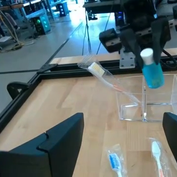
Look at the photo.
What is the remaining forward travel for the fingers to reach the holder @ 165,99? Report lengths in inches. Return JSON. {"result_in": 10.5}
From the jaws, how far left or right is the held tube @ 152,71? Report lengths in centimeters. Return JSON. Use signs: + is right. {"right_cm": 6.8}
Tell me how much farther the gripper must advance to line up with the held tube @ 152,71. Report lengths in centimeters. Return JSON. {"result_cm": 18.4}
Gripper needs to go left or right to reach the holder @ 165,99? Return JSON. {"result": "right"}
